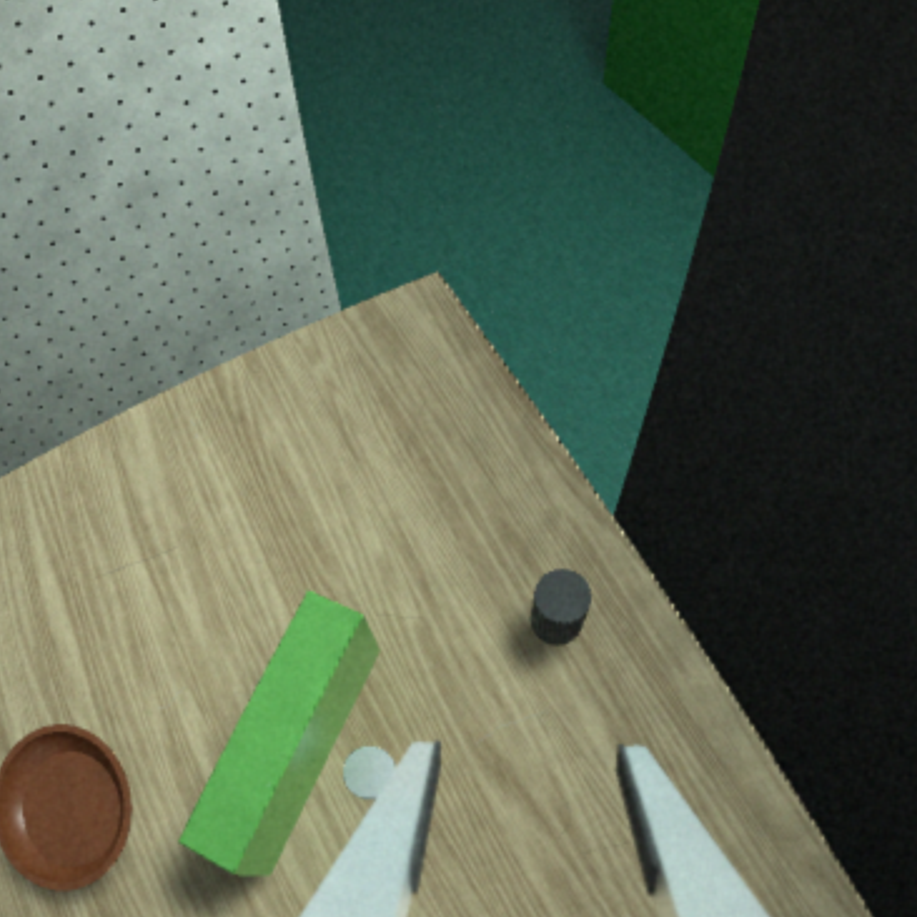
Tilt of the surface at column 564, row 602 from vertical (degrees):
90°
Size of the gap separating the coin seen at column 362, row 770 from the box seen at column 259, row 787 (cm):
0.8 cm
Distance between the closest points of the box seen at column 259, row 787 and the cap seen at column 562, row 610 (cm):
6.6 cm
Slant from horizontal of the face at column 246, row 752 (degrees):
0°
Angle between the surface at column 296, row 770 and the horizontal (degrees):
89°
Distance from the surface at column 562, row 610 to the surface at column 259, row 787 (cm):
13.6 cm
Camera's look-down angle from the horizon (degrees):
59°
